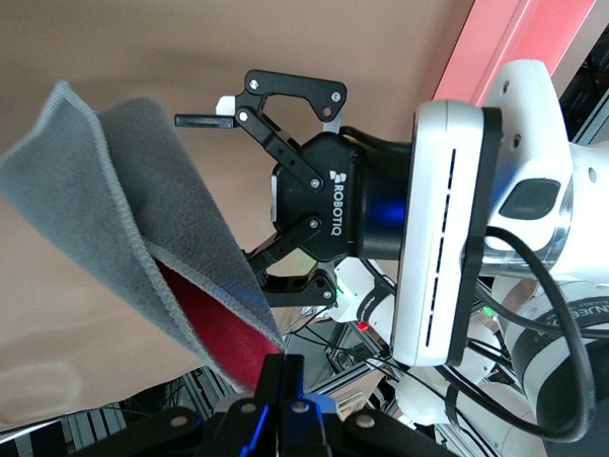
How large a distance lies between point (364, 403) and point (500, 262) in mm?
2153

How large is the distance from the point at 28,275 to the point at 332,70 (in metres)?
0.53

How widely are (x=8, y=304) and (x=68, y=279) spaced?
77mm

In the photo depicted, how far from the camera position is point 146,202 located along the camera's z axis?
0.19 metres

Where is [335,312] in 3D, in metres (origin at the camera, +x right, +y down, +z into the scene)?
(0.083, 0.223, 1.041)

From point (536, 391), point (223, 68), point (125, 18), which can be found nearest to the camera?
point (536, 391)

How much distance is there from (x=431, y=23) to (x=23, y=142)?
2.244 feet

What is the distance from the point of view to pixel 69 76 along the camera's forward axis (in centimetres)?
41.9

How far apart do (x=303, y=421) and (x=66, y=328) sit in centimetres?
64.2

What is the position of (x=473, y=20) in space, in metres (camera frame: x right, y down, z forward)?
(0.308, -0.378, 0.706)

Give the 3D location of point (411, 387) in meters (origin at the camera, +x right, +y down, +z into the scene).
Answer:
(0.211, 0.313, 0.766)

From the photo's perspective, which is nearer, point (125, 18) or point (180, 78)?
point (125, 18)

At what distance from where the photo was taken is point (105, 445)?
99 millimetres

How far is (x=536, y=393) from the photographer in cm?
31.2

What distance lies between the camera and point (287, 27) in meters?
0.53

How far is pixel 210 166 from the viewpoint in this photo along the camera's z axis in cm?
59.7

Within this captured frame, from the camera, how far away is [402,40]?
67.3 centimetres

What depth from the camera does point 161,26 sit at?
442 mm

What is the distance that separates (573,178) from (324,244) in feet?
0.51

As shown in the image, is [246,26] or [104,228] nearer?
[104,228]

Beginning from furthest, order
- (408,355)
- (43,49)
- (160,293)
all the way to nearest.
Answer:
(43,49) > (408,355) > (160,293)

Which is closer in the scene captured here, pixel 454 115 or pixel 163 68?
pixel 454 115

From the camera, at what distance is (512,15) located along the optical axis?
656mm
